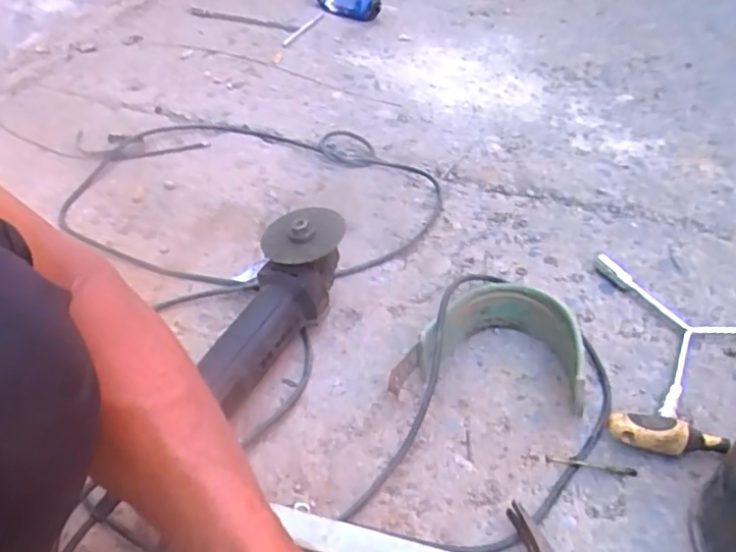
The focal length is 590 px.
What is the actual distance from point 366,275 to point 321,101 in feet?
1.64

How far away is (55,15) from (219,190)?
2.703 feet

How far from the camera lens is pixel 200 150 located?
0.96m

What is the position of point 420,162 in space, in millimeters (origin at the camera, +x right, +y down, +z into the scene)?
(82, -177, 923)

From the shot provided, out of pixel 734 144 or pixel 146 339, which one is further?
pixel 734 144

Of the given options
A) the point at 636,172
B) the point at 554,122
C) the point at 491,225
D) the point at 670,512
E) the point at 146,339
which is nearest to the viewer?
the point at 146,339

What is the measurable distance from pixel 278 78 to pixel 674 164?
2.391 feet

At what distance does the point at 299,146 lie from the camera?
956 mm

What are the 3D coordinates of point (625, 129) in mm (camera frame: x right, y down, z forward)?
(424, -241, 975)

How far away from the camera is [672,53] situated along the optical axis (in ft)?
3.97

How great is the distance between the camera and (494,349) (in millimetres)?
636

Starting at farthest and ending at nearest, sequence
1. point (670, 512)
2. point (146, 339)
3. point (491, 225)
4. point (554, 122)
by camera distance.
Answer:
point (554, 122), point (491, 225), point (670, 512), point (146, 339)

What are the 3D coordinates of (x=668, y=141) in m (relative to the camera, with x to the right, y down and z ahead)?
(0.482, -0.217, 0.951)

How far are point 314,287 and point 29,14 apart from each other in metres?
1.16

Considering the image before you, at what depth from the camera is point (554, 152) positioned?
3.038 ft

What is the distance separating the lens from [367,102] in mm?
1076

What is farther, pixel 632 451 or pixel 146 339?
pixel 632 451

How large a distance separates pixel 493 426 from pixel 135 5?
55.29 inches

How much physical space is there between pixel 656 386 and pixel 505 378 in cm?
15.1

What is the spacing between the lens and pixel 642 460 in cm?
54.1

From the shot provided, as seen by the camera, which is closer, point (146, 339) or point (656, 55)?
point (146, 339)

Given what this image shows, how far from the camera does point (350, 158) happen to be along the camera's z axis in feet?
3.06

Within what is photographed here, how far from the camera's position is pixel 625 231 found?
78.2 centimetres
